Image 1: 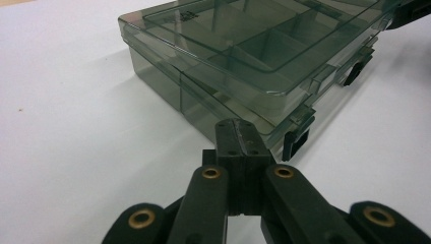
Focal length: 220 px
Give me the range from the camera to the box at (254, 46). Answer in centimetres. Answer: 18.0 centimetres
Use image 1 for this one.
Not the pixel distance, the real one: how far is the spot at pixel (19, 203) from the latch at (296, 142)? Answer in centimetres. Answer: 15.5 centimetres
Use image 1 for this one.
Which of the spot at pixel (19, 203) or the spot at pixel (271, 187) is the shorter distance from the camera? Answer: the spot at pixel (271, 187)
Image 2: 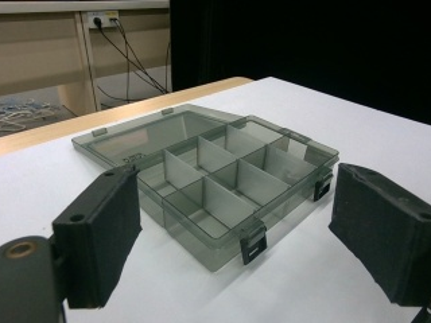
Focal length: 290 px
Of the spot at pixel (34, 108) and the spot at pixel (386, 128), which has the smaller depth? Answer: the spot at pixel (386, 128)
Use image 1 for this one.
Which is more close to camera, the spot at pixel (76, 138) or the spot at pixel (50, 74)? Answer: the spot at pixel (76, 138)
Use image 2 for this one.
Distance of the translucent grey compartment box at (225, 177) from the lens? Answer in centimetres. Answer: 29.9 centimetres
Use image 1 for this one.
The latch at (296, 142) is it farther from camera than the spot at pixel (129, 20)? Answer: no
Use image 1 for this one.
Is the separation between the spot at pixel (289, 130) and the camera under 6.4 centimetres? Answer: no
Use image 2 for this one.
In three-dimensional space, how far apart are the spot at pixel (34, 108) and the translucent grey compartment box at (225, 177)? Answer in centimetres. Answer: 213.5 centimetres
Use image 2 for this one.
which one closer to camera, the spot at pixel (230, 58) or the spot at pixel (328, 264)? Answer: the spot at pixel (328, 264)
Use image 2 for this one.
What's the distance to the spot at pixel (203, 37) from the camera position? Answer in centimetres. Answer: 140.4 centimetres
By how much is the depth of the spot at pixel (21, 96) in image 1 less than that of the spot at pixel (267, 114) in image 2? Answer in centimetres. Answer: 35.4 centimetres
